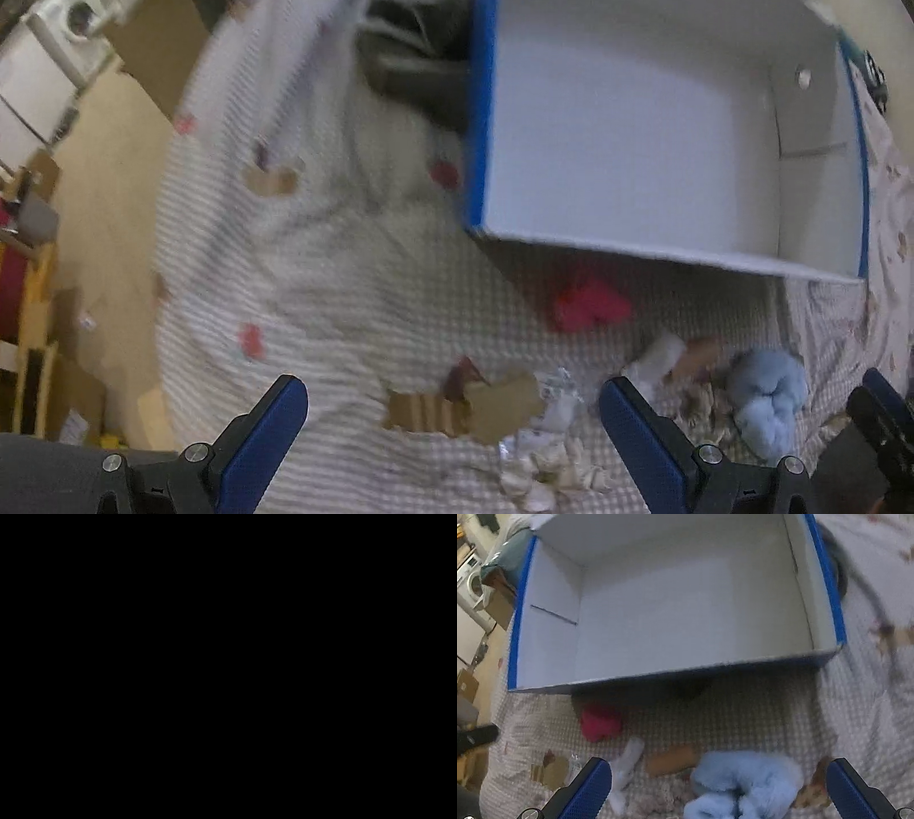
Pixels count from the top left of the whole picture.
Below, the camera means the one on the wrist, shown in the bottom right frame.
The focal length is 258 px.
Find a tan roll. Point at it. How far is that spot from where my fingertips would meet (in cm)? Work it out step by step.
Where the fingertips would meet: pixel (722, 758), depth ≈ 12.9 cm
Tan roll: pixel (672, 759), depth ≈ 24.0 cm
Forward = object depth - fingertip depth = 24.0 - 12.9 = 11.1 cm
Right of the fingertips ≈ -4.7 cm
Down from the fingertips ≈ 3.3 cm
Distance = sqrt(forward^2 + right^2 + down^2) = sqrt(11.1^2 + (-4.7)^2 + 3.3^2) = 12.5 cm
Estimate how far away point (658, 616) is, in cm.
30.4
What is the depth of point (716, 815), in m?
0.17
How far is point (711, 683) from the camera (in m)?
0.28
